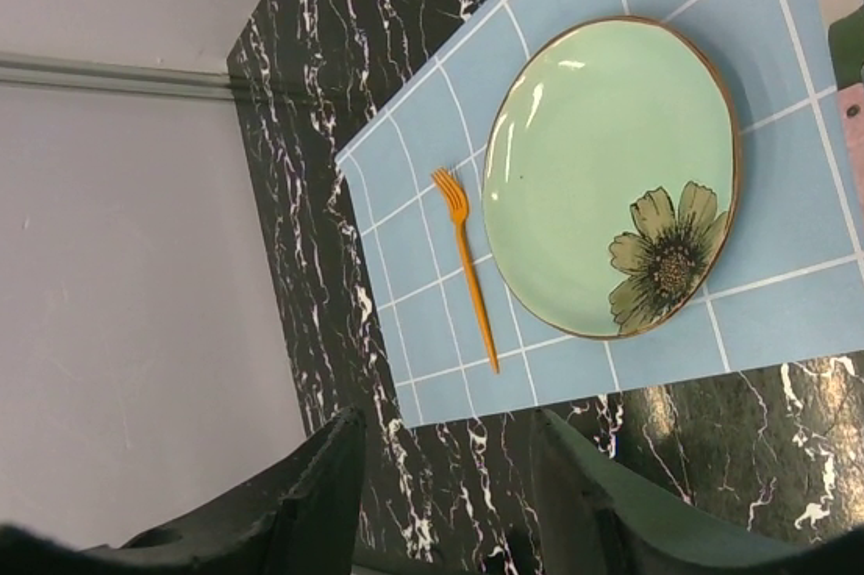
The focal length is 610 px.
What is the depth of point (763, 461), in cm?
35.4
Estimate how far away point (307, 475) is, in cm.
10.2
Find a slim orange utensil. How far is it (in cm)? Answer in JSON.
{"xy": [452, 189], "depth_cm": 52.1}
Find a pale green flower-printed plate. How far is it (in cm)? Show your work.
Location: (611, 189)
Edge pixels: (610, 19), (610, 336)
Apparent size = 336 − 19 = 317 px
Real size ≈ 19.1 cm
Distance = focal length × real size / apparent size = 610 × 19.1 / 317 = 36.8 cm
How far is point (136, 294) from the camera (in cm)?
81.5
